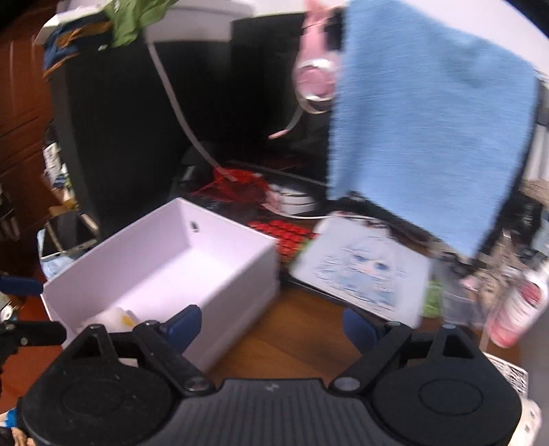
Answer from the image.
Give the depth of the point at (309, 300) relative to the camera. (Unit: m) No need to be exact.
0.39 m.
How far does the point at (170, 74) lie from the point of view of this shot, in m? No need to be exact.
Close to 0.37 m.
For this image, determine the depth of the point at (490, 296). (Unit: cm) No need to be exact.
It's roughly 34 cm from the lens.
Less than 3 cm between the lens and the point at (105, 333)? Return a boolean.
False
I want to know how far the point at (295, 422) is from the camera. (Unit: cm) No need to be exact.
Its depth is about 4 cm.
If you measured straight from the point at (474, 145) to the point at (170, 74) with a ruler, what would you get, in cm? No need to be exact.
It's about 53 cm.
